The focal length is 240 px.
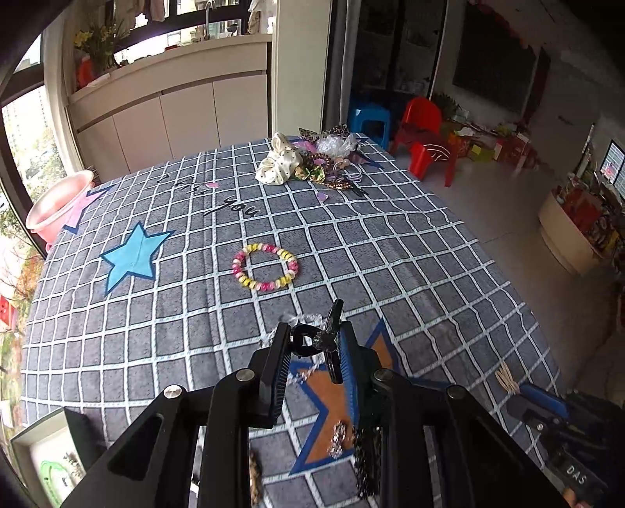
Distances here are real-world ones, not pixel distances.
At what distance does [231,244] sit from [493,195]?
2.150 m

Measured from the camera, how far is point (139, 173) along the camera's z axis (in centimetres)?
41.0

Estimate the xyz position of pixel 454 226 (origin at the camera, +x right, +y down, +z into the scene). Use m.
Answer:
(0.224, -0.066, 0.341)

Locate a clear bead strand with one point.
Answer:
[306,375]

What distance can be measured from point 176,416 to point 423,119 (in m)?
1.838

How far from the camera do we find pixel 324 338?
114 mm

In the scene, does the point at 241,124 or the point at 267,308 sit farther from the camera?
the point at 241,124

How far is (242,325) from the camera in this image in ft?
0.728

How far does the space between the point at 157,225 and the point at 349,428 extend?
0.360m

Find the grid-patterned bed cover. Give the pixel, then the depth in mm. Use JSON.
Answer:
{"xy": [390, 250], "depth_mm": 297}

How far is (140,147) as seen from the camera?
37.12 inches

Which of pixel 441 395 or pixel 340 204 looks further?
pixel 340 204

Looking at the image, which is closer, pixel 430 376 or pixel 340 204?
pixel 430 376

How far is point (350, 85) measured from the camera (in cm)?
101.9

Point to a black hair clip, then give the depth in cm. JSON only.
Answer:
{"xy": [326, 337], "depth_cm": 11.4}

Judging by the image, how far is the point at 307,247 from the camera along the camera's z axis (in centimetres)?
29.1

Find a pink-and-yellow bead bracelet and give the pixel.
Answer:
(265, 267)

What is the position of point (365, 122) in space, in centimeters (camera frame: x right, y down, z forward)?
(31.4, -91.9, 131.0)

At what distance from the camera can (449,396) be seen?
62 millimetres

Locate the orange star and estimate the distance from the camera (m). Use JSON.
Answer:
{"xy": [341, 407], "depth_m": 0.180}

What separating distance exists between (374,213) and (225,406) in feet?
1.063

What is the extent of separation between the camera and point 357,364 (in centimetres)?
8.5
